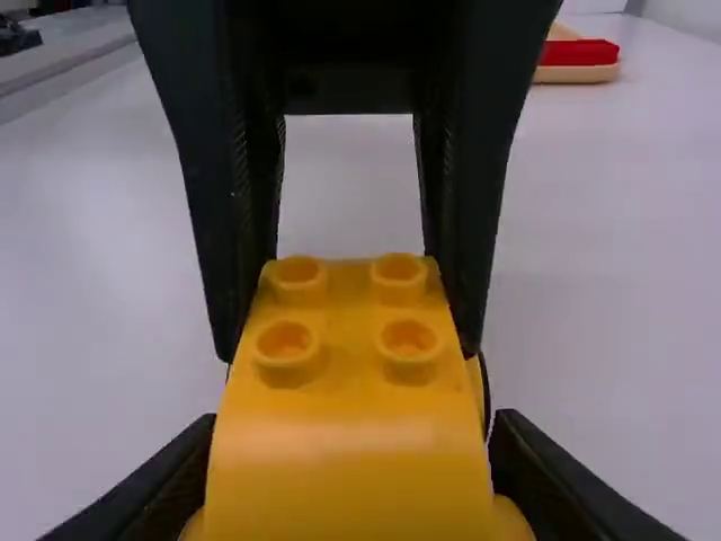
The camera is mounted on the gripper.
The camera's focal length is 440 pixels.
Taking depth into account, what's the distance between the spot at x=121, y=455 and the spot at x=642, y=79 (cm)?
45 centimetres
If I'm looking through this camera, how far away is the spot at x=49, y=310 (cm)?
16 centimetres
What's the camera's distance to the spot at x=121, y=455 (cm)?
12 centimetres
